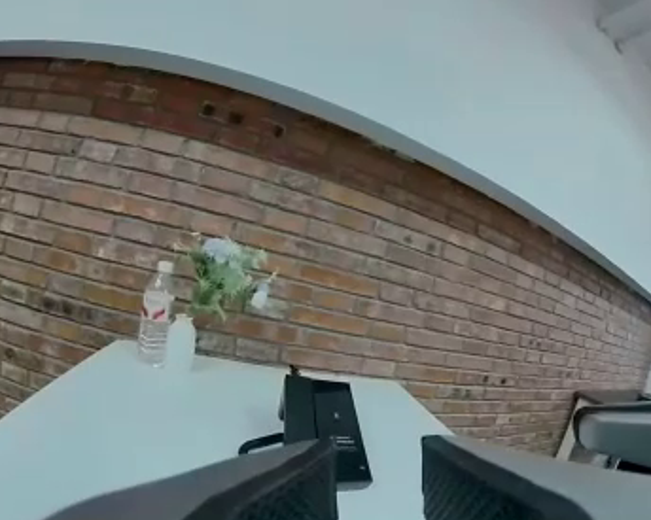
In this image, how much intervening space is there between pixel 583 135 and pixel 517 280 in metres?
0.708

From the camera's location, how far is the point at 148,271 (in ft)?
2.356

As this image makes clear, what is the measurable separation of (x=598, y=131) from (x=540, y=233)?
59.8 centimetres

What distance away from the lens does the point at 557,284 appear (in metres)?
1.014

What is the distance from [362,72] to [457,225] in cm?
55.3

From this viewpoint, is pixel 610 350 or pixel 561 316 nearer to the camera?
pixel 561 316

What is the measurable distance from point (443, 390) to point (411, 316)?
320 millimetres

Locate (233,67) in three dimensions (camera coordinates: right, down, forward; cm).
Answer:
(-22.5, -45.1, 62.4)

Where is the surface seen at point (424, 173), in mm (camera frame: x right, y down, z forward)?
(310, -287, 876)

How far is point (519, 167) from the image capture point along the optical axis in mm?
791

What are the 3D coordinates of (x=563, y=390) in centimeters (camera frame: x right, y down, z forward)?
(119.6, 64.7, 104.7)

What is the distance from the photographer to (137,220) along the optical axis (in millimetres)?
714

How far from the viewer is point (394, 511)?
289 mm

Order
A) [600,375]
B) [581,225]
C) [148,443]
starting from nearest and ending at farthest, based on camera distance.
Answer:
[148,443] → [581,225] → [600,375]

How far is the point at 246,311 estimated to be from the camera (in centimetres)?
76.5

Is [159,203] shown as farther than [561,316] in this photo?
No

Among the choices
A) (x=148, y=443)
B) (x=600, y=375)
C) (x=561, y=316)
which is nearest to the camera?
(x=148, y=443)

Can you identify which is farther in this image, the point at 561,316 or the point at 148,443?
the point at 561,316

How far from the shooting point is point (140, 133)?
71.6cm

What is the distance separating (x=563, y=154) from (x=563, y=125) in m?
0.125

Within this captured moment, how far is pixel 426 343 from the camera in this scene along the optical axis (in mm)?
874

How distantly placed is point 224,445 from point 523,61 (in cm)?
140.9

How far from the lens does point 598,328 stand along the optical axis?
110.6 cm
